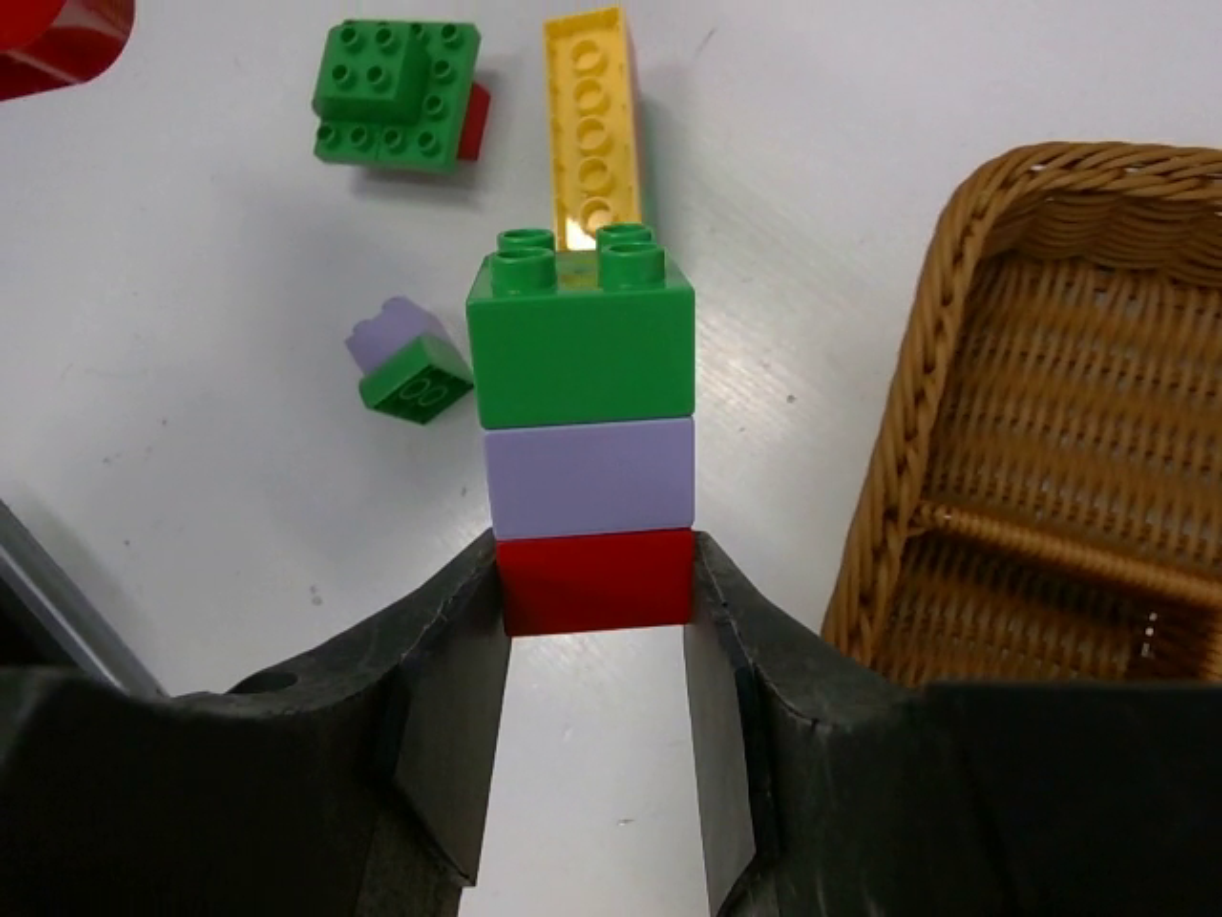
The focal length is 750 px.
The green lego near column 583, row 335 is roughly 3.2 cm across.
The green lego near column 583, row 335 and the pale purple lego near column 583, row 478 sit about 2.3 cm from each other.
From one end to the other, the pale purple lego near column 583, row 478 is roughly 3.2 cm.
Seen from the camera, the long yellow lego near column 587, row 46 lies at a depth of 28.1 cm.
